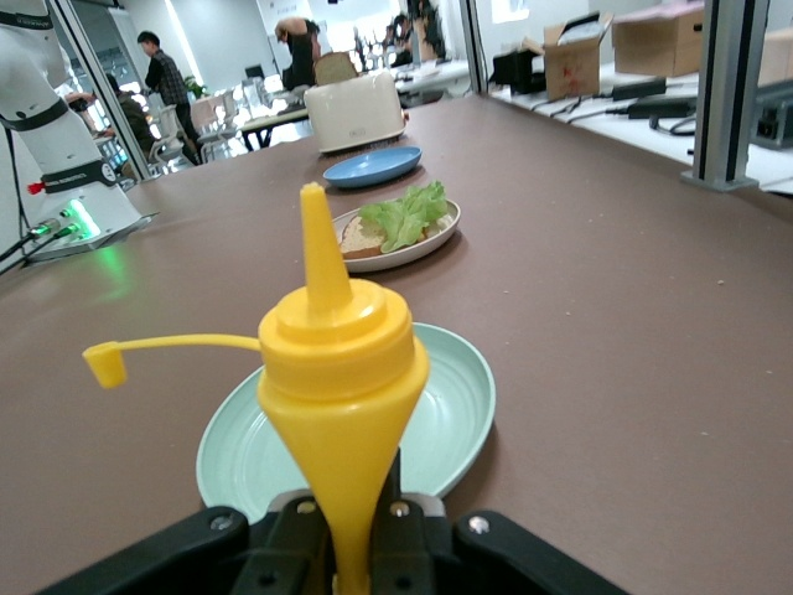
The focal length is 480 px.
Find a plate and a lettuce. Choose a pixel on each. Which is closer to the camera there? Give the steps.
Plate: at (384, 170), depth ≈ 86.7 cm
Lettuce: at (403, 217), depth ≈ 59.3 cm
Depths: 59.3 < 86.7
Answer: lettuce
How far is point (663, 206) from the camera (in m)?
0.537
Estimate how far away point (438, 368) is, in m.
0.356
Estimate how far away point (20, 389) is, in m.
0.499
